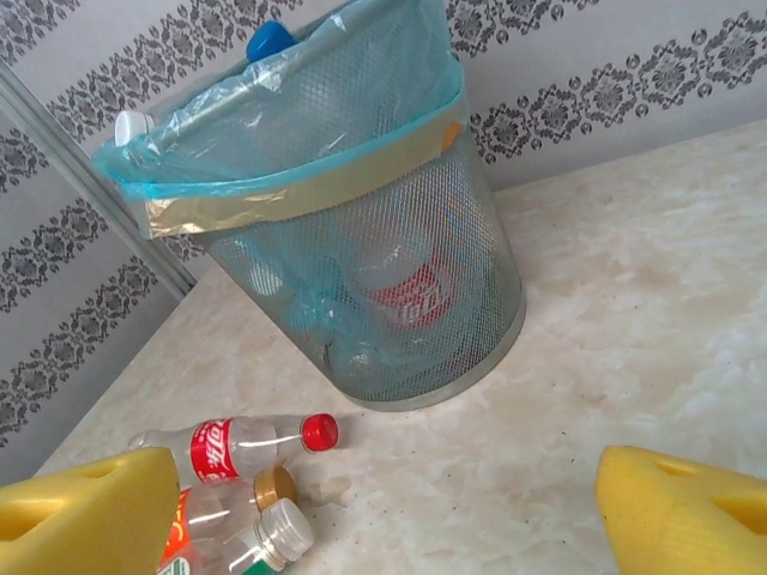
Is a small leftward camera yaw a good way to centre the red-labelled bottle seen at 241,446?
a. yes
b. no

a

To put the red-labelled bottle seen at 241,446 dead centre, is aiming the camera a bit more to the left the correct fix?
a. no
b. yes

b

